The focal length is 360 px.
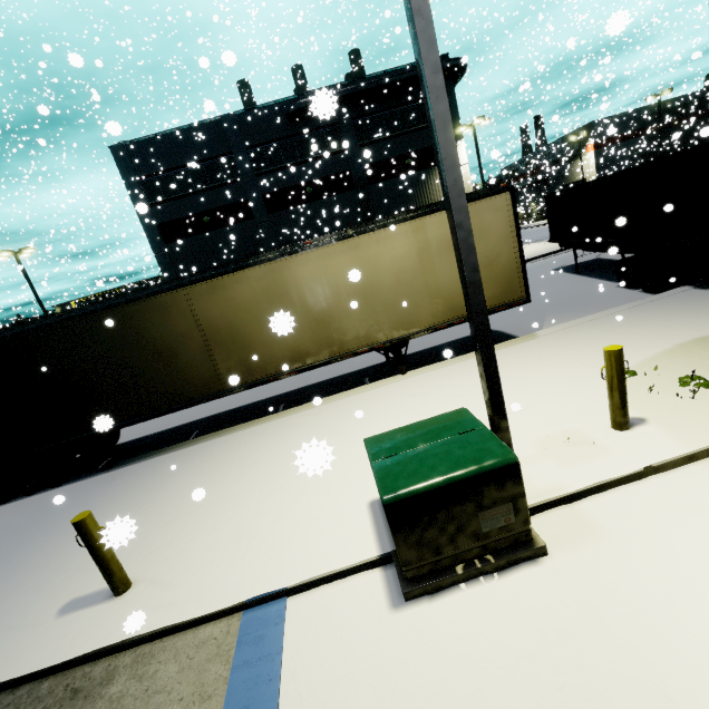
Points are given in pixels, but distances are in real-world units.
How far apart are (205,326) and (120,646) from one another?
18.7 feet

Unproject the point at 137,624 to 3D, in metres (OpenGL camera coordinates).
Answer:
(-1.92, -2.38, -3.15)

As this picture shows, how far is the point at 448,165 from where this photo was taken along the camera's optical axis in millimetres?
3687

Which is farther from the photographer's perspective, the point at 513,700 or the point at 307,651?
the point at 307,651

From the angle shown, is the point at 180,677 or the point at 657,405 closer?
the point at 180,677

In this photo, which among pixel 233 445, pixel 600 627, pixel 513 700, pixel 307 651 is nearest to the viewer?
pixel 513 700

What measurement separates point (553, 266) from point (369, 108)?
18.0 metres

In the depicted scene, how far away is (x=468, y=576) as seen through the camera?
11.5 feet

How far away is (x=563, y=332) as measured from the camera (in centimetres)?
880

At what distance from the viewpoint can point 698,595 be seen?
2.88 m

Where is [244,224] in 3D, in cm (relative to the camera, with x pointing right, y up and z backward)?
(-836, 989, -2712)

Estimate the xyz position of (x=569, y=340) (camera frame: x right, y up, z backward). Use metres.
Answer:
(4.94, 0.33, -8.22)

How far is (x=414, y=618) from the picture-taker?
3.34m

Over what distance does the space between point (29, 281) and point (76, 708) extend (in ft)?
103

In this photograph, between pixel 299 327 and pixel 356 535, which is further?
pixel 299 327

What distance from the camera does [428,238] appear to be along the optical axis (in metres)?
8.12

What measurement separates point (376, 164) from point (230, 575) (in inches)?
1133

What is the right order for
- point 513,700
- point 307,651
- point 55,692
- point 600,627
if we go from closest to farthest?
point 513,700 → point 600,627 → point 307,651 → point 55,692

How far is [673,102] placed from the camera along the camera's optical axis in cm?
4682

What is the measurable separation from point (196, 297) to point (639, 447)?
816 centimetres

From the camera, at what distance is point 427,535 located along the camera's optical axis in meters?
3.45

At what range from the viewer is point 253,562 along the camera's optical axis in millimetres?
4372

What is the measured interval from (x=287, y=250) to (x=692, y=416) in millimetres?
7411
